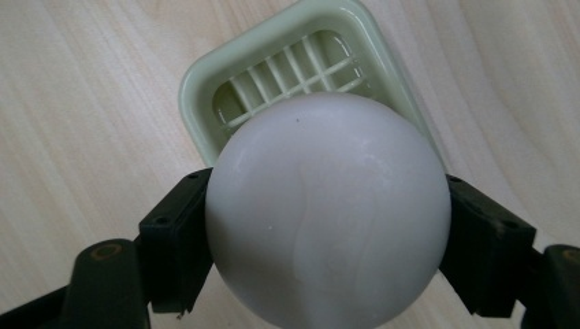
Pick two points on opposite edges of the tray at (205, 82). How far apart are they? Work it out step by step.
Physical size: about 8.5 cm
Opposite edges: (179, 90), (398, 70)
Apparent size = sqrt((398 - 179)^2 + (90 - 70)^2) = 220 px
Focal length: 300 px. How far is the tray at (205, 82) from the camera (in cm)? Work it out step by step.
Distance from the camera = focal length * physical size / apparent size = 300 * 8.5 / 220 = 11.6 cm
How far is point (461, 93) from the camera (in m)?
0.142
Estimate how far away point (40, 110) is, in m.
0.156
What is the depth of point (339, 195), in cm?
6.8
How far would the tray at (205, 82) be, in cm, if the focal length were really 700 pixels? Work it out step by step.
Distance from the camera = focal length * physical size / apparent size = 700 * 8.5 / 220 = 27.0 cm
